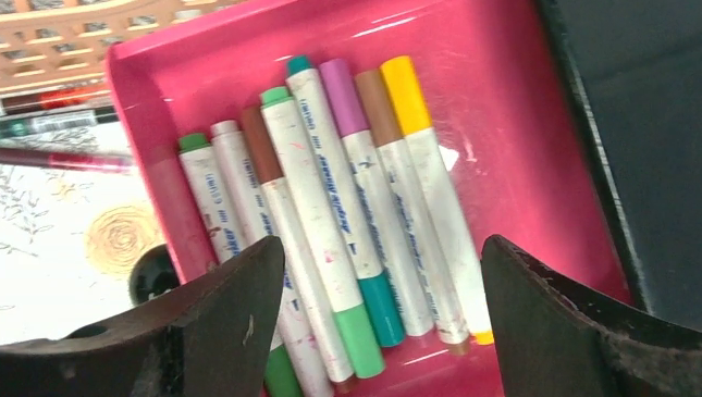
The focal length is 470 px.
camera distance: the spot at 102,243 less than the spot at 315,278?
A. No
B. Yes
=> A.
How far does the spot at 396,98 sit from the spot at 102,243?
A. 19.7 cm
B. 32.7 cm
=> A.
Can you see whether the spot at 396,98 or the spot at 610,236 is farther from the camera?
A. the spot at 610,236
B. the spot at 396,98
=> B.
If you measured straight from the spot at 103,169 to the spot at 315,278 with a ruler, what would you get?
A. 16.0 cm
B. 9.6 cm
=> A.
